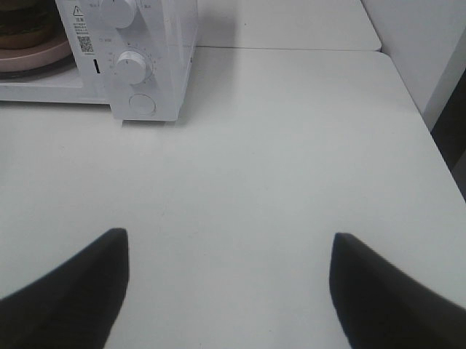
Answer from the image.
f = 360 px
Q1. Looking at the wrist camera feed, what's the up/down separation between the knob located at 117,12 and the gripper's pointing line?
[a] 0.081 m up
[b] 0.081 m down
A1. [a] 0.081 m up

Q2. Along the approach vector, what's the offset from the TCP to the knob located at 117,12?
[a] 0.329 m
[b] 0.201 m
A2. [a] 0.329 m

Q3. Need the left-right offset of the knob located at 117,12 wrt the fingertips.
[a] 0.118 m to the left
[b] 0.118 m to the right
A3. [a] 0.118 m to the left

